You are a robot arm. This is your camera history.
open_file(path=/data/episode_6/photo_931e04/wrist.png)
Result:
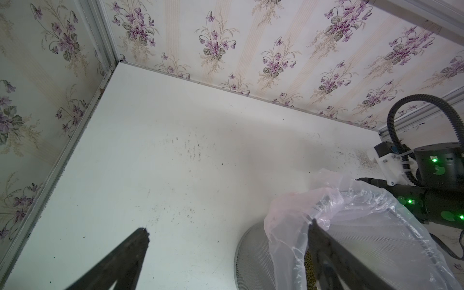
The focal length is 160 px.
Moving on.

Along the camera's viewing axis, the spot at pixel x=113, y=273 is 0.068 m out.
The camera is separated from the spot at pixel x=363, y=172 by 0.626 m.
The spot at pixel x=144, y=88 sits 0.504 m from the camera.
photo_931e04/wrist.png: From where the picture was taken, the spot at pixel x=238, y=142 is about 0.524 m away.
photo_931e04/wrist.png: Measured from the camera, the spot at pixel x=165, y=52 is 0.516 m away.
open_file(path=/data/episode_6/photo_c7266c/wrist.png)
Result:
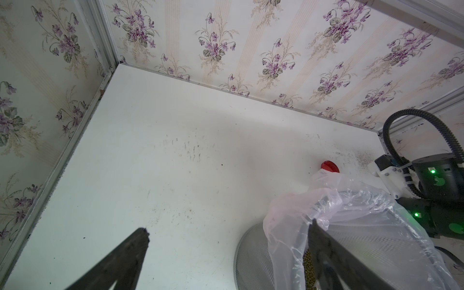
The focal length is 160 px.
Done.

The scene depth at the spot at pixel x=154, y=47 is 0.500 m.
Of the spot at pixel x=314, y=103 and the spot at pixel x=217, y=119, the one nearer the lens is the spot at pixel x=217, y=119.
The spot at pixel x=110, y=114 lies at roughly 0.449 m from the camera.
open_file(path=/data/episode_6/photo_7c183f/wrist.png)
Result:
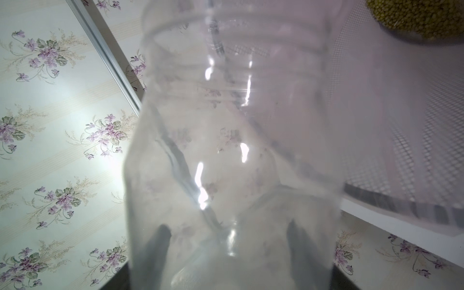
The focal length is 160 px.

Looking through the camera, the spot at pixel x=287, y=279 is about 0.062 m away.
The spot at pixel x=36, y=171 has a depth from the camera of 0.452 m.
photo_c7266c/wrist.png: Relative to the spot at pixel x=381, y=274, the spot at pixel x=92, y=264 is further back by 0.064 m.
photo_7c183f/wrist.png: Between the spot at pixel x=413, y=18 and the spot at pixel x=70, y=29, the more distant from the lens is the spot at pixel x=70, y=29.
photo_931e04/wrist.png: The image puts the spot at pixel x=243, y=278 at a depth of 0.354 m.
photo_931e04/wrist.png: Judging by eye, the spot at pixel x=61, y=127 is 0.400 m from the camera.
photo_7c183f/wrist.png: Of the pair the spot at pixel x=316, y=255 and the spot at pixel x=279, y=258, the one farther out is the spot at pixel x=279, y=258.
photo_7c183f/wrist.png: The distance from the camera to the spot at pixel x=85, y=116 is 0.480 m.
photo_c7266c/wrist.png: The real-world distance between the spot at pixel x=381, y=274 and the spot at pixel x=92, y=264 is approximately 0.504 m.
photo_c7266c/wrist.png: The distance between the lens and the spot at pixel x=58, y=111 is 0.389 m.
